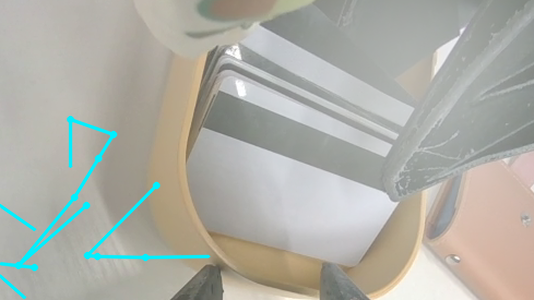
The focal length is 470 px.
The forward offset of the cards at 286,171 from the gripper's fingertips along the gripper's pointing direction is 3.6 cm.
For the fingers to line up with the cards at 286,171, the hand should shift 0.6 cm right.
